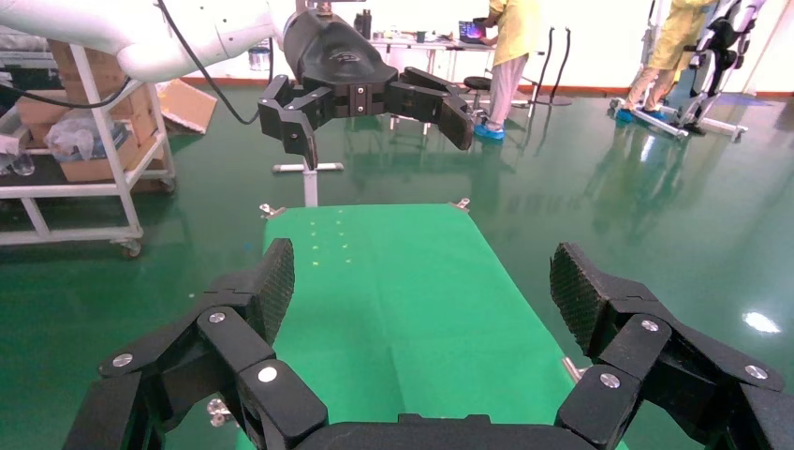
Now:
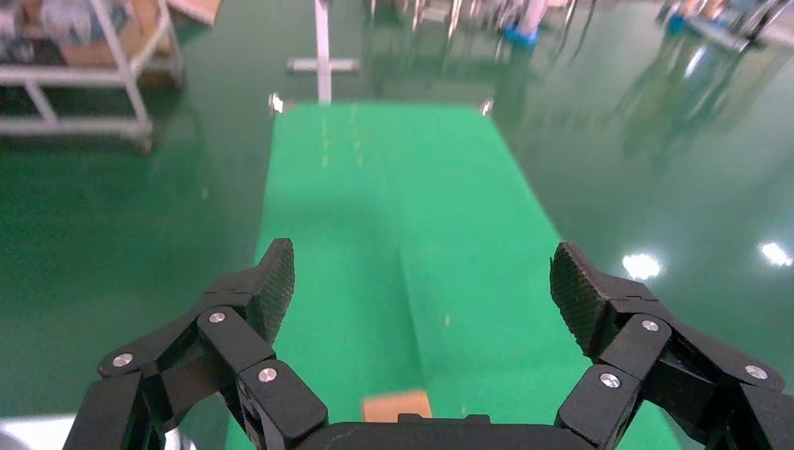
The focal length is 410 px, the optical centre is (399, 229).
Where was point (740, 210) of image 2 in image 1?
[714, 280]
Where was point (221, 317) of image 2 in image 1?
on the gripper
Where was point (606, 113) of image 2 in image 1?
[575, 196]
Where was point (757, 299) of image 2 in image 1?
hidden
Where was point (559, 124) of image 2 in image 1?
[533, 208]
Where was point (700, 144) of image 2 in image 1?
[666, 220]
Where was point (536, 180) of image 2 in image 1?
[517, 263]
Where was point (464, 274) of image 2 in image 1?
[455, 365]
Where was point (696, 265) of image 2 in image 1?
hidden
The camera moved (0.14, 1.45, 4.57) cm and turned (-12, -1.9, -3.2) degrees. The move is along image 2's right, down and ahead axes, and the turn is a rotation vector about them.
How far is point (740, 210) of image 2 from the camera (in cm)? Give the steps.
In image 1: (714, 280)
Lens distortion: small
Without the rotation = (714, 280) rotated by (12, 1.9, 3.2) degrees = (732, 212)
Disparity in x = 732 - 740 = -8 px, too small to triangulate
Depth by eye ≈ 197.6 cm
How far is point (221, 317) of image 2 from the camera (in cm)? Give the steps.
In image 1: it moves with the camera, so can't triangulate
Depth by eye ≈ 10.1 cm
